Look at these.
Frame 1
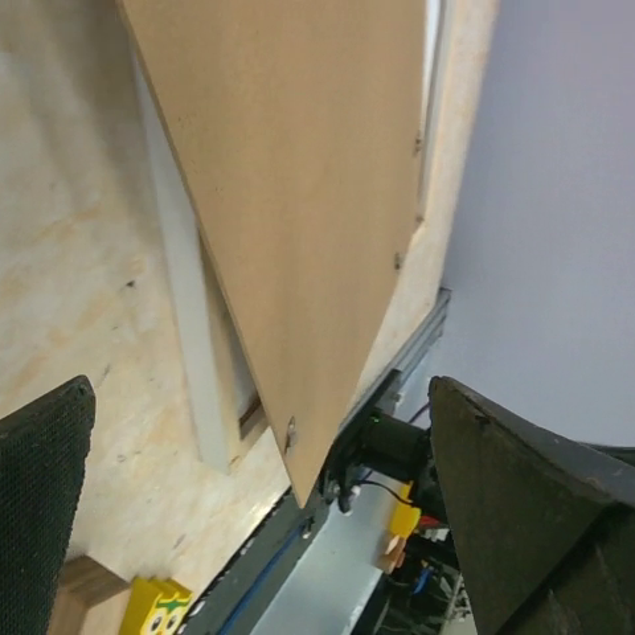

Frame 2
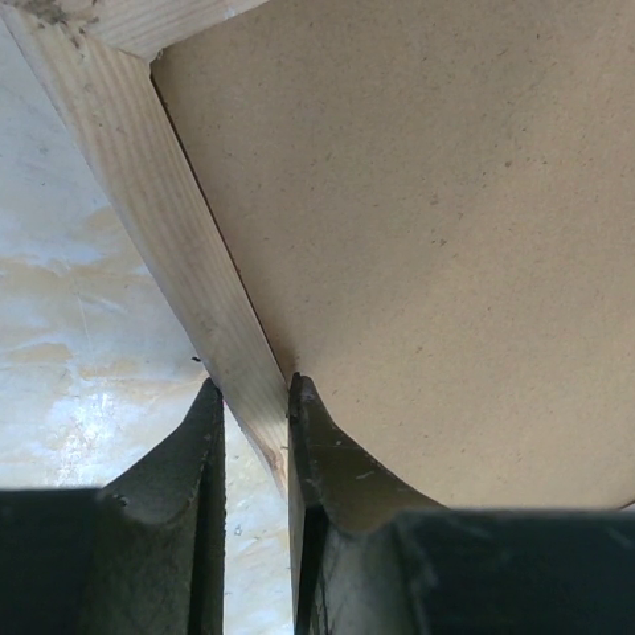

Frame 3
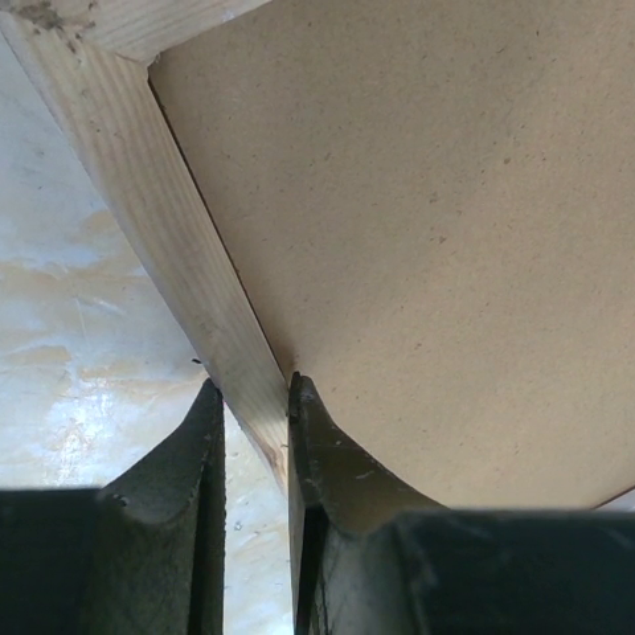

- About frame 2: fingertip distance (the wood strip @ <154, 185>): 6.1cm
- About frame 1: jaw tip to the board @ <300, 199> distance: 14.8cm
